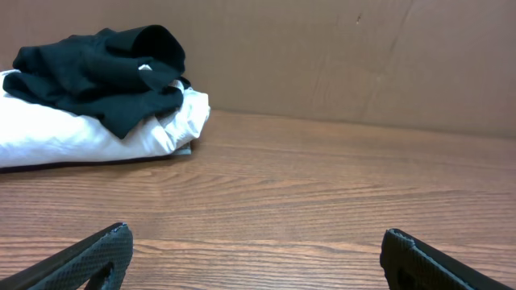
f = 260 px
- Please say if the black garment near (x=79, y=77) is on the left or right of the tool.
- left
- remaining fingertip advance to the black garment (centimetres)? A rough figure will do. Say it as you would aloud.
- twenty-seven centimetres
